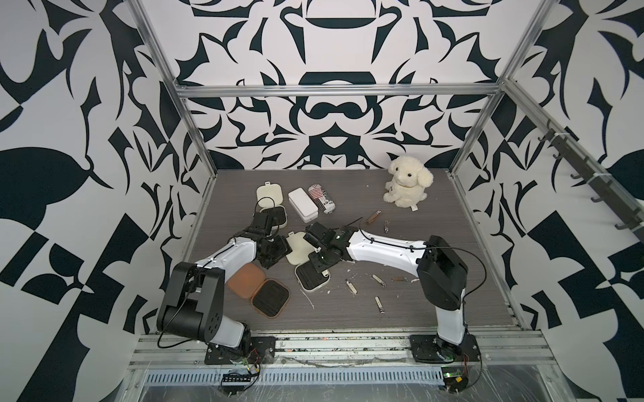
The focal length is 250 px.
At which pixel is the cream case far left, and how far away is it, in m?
(270, 195), 1.113 m
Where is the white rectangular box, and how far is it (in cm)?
(298, 197), 106.4 cm
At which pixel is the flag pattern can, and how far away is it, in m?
(316, 191), 1.103 m
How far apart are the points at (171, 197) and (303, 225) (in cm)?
50.8
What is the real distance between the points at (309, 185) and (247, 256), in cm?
56.1
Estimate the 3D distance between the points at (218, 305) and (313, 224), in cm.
30.9
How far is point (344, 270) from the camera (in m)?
0.92
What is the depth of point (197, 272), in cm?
48.4
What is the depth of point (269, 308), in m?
0.82
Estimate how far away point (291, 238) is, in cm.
95.3
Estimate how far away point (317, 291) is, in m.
0.87
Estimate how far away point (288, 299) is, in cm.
83.7
